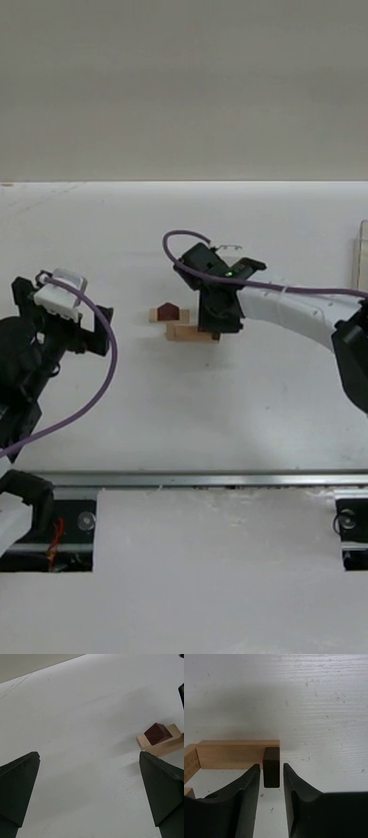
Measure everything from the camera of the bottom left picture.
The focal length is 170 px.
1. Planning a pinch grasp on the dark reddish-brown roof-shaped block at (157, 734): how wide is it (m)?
About 0.04 metres.
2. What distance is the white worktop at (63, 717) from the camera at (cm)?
That's 46 centimetres.
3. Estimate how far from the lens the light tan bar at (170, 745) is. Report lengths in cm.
The camera is 36 centimetres from the light tan bar at (170, 745).
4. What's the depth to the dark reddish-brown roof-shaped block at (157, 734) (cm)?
29 centimetres, roughly.
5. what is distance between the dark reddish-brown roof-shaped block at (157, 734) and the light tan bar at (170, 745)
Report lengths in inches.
~4 inches
